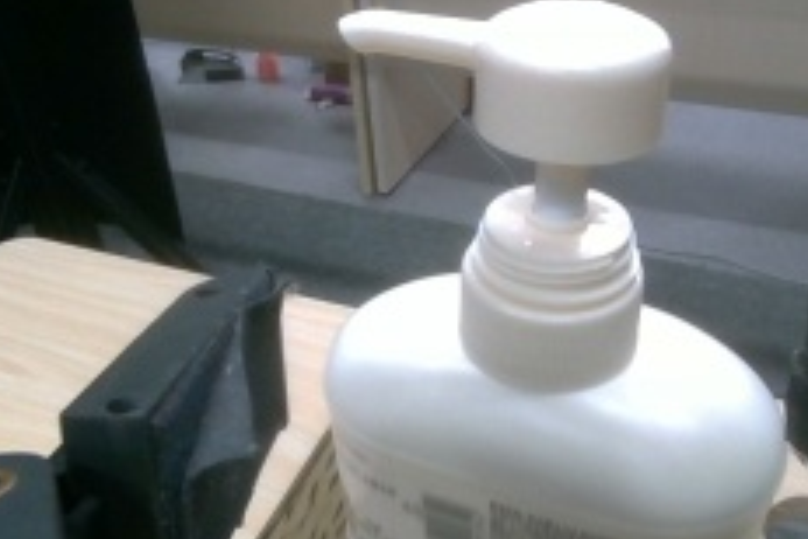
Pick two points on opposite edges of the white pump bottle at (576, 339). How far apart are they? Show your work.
True span ~ 8.3 cm
Edges: (337, 339), (718, 339)
Span in the image = 718 - 337 = 381 px
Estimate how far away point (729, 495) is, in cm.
13.9
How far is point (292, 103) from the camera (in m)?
2.267
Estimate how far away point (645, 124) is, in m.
0.117
